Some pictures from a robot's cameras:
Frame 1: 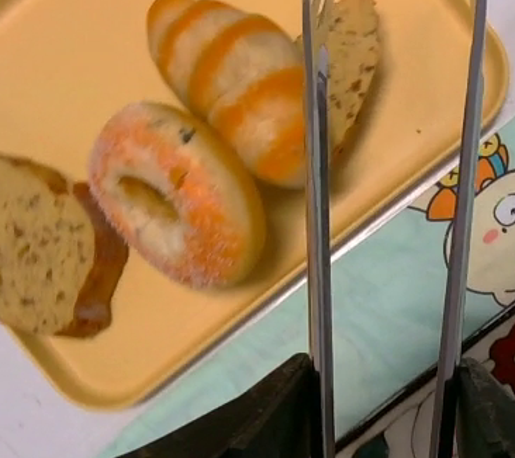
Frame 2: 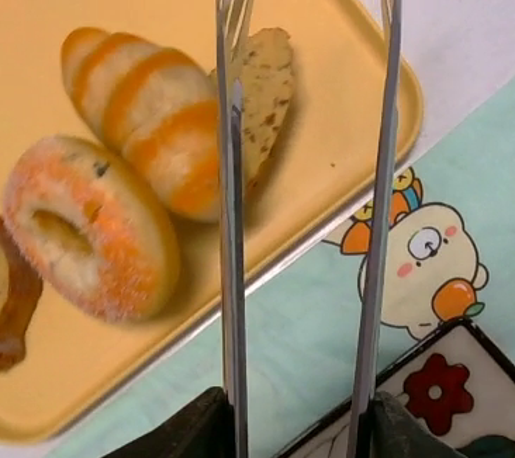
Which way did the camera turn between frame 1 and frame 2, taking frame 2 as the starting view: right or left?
left
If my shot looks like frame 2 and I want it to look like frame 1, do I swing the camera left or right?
left
